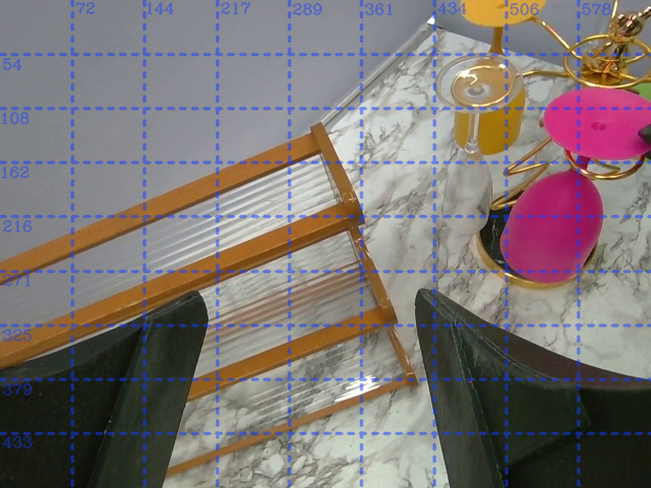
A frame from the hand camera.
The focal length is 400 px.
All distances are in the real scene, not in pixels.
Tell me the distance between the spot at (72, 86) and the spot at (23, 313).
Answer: about 273 millimeters
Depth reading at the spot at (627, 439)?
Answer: about 50 millimeters
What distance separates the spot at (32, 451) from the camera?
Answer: about 62 millimeters
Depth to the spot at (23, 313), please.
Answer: about 369 millimeters
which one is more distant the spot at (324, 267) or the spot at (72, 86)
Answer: the spot at (324, 267)
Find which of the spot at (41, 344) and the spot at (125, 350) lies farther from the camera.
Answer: the spot at (41, 344)
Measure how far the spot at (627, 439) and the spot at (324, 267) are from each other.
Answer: about 581 millimeters
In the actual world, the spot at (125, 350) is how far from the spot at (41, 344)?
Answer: about 299 millimeters
